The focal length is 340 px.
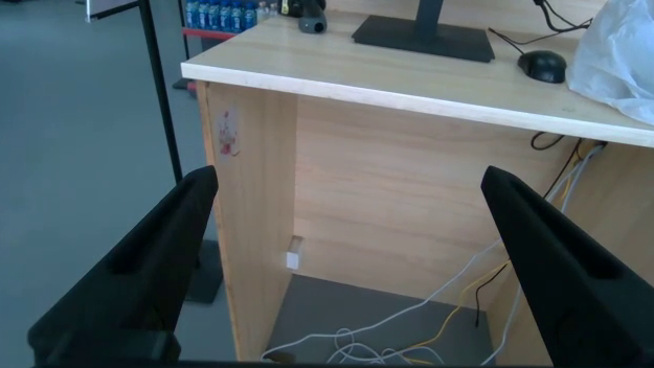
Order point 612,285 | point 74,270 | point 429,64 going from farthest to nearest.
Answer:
point 74,270
point 429,64
point 612,285

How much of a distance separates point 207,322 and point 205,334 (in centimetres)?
3.9

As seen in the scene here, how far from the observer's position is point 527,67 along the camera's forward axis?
0.492m

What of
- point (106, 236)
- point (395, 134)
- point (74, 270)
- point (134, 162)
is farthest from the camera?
point (134, 162)

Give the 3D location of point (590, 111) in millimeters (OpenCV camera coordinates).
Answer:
(303, -84, 392)

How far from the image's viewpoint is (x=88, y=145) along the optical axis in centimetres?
192.9

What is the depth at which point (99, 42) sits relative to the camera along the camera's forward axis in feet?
9.828

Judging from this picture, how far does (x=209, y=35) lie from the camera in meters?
1.782

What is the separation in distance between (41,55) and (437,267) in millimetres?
3429

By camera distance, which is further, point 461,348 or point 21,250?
point 21,250

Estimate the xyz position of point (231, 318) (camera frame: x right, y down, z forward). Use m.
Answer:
(-0.226, 0.319, 0.800)

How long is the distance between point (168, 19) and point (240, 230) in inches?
123.47

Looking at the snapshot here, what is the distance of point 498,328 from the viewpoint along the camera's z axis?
43.60 inches

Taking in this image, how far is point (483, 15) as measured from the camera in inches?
28.45

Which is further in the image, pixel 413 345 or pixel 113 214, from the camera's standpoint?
pixel 113 214

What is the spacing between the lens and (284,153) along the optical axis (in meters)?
0.871

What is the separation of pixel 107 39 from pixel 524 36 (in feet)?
11.433

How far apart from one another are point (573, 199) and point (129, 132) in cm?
217.1

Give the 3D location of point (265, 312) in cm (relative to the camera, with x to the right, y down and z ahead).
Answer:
(-18.7, 38.8, 102.3)

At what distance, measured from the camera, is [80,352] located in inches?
2.33

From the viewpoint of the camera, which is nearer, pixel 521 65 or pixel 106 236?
pixel 521 65

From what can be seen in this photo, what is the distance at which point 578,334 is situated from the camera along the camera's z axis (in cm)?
7.9

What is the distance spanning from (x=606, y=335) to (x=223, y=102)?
0.506m
